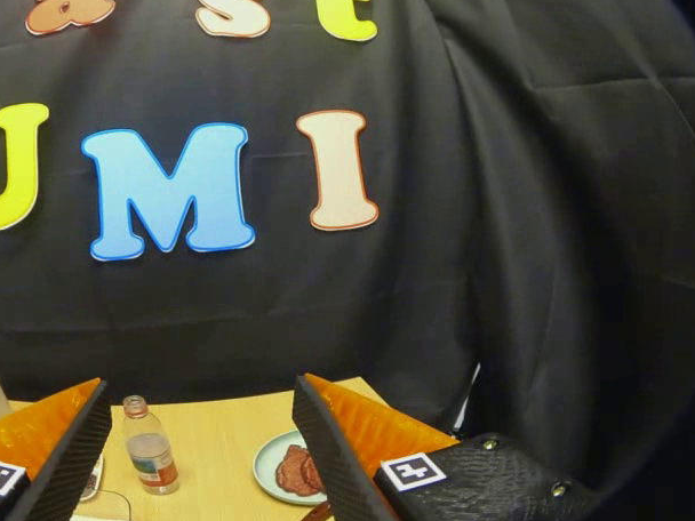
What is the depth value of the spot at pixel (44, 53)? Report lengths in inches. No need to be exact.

19

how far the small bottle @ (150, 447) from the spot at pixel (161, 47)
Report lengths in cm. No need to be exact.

90

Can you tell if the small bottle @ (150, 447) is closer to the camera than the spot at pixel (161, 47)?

yep

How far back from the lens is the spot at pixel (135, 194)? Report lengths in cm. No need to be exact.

65

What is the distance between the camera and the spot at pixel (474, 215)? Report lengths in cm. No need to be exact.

99

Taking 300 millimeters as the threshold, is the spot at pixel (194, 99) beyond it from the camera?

yep

